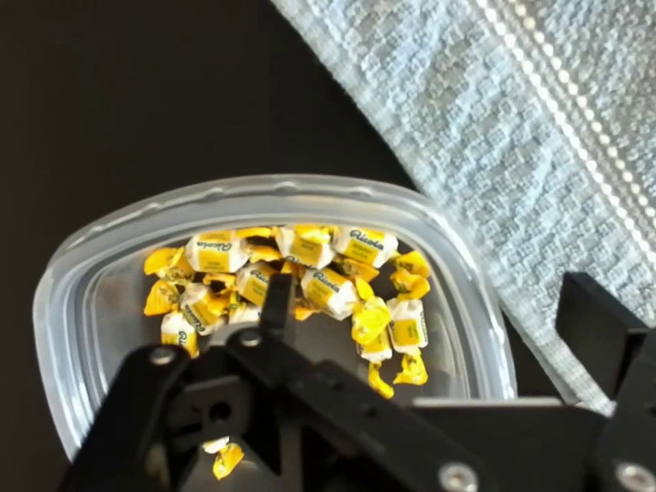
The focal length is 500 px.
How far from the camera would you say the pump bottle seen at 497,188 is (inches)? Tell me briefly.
This photo doesn't show any pump bottle.
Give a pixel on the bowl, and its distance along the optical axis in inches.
61,308, 7.6 inches
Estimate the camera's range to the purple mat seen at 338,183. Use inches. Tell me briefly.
I don't see any purple mat in this image.
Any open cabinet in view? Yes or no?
no
